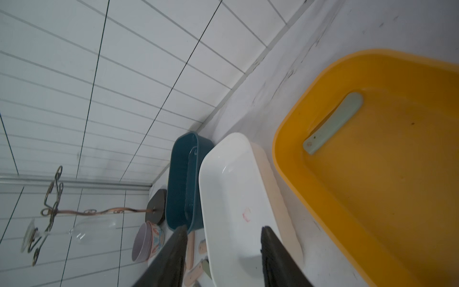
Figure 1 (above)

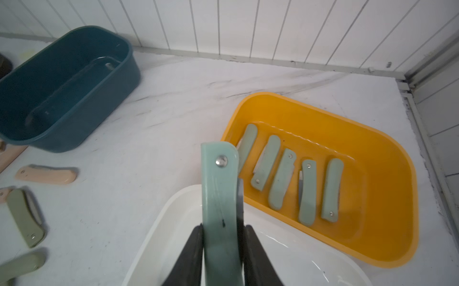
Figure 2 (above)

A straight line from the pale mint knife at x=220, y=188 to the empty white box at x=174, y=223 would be 16.2 centimetres long.
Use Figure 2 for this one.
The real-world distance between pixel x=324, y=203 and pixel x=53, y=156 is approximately 45.7 centimetres.
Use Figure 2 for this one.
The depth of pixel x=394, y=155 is 21.2 centimetres.
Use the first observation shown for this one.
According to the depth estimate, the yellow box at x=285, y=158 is 23.0 centimetres from the camera.
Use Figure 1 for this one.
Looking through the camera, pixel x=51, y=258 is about 55.9 centimetres away.
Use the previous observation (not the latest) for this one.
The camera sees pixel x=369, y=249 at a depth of 16.3 centimetres.
